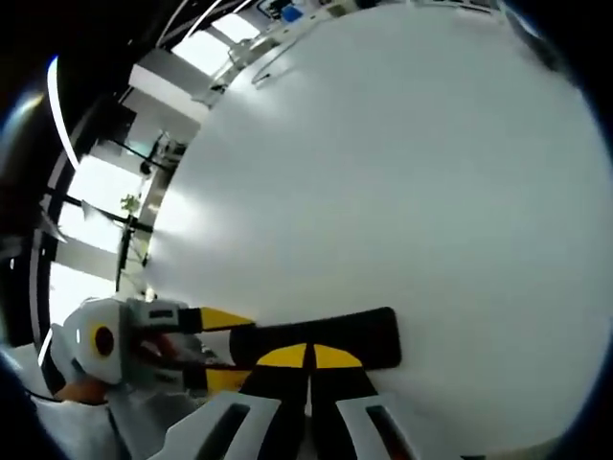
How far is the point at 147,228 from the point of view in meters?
0.73

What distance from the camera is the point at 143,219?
5.165ft

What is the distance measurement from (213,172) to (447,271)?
1.346ft

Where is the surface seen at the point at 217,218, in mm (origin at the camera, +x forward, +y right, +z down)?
(278, -134, -42)

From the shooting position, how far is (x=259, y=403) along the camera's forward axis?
0.177 ft

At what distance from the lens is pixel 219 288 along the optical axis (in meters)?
0.23

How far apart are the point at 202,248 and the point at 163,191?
2296mm

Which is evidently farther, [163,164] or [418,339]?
[163,164]

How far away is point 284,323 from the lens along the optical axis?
16.0 centimetres

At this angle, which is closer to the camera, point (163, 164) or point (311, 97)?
point (311, 97)

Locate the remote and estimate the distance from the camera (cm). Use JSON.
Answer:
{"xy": [335, 340], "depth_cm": 11.7}

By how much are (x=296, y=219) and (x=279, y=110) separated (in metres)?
0.23

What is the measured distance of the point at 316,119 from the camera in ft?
0.71

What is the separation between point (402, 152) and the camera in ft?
0.46

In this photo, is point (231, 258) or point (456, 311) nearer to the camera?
point (456, 311)

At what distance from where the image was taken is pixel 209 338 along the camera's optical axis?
0.21 metres

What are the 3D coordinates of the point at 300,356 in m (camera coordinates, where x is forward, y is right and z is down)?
(0.092, -0.004, 0.055)

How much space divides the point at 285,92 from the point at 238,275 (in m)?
0.34
